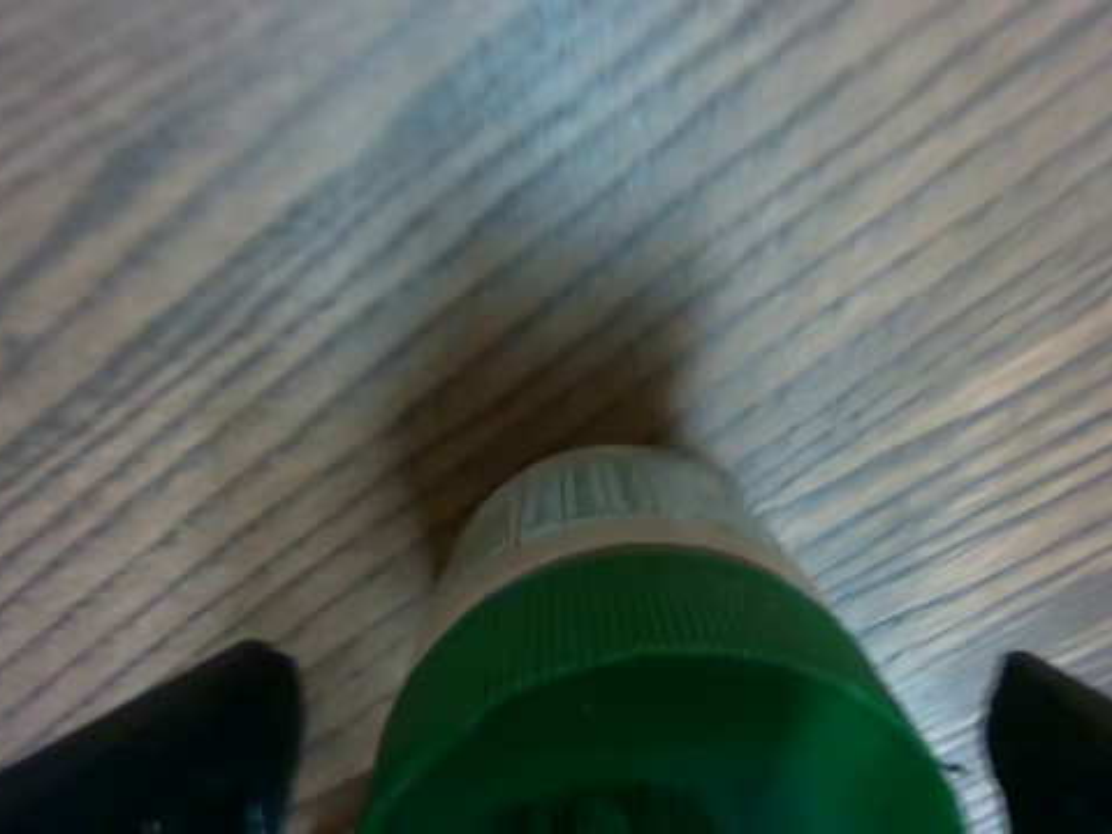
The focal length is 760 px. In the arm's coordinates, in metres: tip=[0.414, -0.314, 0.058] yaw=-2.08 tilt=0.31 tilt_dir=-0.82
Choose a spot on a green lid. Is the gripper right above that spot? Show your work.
Green lid: pixel (645, 696)
Going straight down, the gripper lands at: (627, 684)
Error right in the image ≈ 0.000 m
Error up in the image ≈ 0.012 m
Image right, in the arm's axes = (cos(yaw), sin(yaw)) = (cos(-2.08), sin(-2.08)) = (-0.487, -0.873)
Image up, in the arm's axes = (-sin(yaw), cos(yaw)) = (0.873, -0.487)
Move = error right × image right + error up × image up = 0.000 × (-0.487, -0.873) + 0.012 × (0.873, -0.487) = (0.010, -0.006) m
New position = tip + move = (0.414, -0.314) + (0.010, -0.006) = (0.424, -0.320) m
Length of the move = √(0.010² + (-0.006)²) = 0.012 m
Lined up (within 0.02 m)? 0.012 < 0.02, so yes
